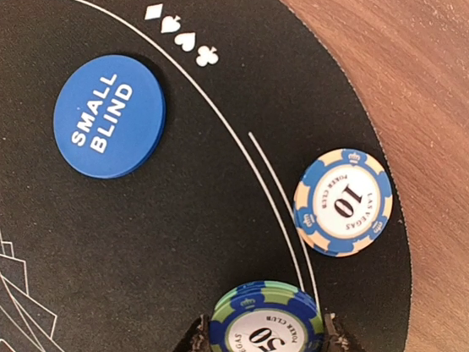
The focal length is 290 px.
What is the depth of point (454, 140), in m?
0.122
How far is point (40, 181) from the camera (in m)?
0.096
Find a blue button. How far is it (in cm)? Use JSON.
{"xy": [111, 110], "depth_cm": 9.7}
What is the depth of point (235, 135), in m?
0.106
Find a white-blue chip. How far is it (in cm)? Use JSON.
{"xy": [343, 199], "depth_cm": 10.5}
